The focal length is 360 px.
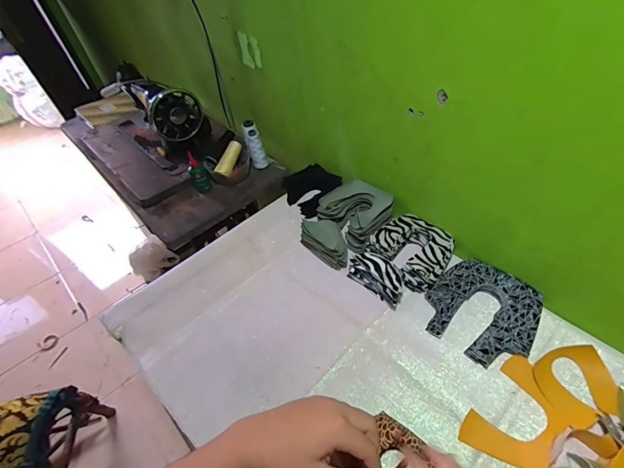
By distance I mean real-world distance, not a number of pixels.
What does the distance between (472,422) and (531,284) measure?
0.287m

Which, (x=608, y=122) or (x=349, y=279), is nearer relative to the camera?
(x=608, y=122)

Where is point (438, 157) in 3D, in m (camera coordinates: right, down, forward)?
(0.242, -0.147, 0.666)

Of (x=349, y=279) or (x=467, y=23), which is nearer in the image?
(x=467, y=23)

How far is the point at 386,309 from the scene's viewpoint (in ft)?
2.302

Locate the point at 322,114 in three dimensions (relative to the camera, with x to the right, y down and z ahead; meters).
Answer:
(0.029, -0.292, 0.877)

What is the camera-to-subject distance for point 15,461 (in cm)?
102.9

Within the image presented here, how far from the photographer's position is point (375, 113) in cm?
72.8

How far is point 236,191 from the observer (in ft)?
3.419

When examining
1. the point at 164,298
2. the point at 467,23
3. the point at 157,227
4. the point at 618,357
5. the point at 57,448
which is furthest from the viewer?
the point at 57,448

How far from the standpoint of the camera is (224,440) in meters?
0.339

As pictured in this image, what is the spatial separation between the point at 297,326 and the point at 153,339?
0.944 ft

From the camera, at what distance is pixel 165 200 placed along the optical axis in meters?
1.052

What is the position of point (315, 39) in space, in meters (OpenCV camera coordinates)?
(0.010, -0.419, 0.776)

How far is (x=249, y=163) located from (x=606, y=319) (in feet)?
2.972

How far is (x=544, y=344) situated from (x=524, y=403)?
0.387ft

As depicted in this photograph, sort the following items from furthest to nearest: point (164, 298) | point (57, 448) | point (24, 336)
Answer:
point (24, 336) → point (57, 448) → point (164, 298)

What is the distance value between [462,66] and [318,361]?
0.550 metres

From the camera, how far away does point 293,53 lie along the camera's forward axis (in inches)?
34.19

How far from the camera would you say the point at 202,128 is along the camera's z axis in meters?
1.081

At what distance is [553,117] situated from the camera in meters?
0.462

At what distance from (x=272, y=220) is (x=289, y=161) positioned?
26.6cm

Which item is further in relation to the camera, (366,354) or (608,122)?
(366,354)
